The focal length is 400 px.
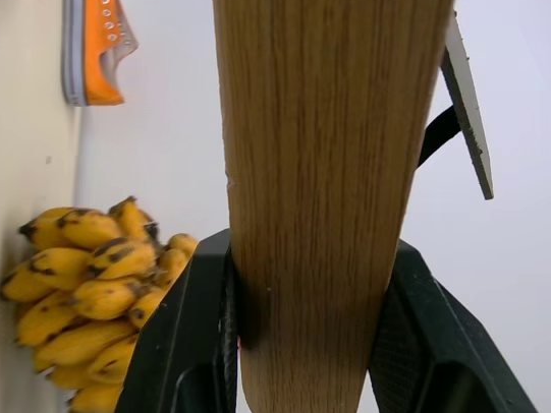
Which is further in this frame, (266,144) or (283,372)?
(283,372)

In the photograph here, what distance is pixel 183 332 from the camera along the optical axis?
61 mm

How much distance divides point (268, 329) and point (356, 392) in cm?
3.0

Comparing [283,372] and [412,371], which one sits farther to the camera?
[283,372]

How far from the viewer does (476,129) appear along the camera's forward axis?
0.378 ft

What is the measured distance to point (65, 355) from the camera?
326mm

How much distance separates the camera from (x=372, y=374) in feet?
0.279

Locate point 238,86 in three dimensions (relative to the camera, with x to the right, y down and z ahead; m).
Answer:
(-0.005, -0.017, 0.057)

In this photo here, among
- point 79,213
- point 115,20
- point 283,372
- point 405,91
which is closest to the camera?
point 405,91

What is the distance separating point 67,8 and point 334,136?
0.553m

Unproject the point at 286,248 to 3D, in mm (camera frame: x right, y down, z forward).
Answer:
(2, 7, 69)

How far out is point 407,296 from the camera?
0.226 ft

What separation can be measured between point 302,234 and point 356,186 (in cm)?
1.2

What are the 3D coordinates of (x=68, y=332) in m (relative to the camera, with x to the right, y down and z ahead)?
(-0.177, 0.108, 0.333)

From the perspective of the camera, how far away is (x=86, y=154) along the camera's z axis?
59.9 cm

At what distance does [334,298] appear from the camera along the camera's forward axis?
74mm

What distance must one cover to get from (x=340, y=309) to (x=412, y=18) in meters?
0.050

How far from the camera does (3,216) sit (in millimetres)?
348

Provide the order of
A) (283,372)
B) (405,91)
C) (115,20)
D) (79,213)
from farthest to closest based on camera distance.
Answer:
(115,20) > (79,213) > (283,372) > (405,91)

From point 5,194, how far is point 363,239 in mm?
385

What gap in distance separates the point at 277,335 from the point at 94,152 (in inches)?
23.63

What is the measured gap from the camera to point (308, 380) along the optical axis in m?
0.091
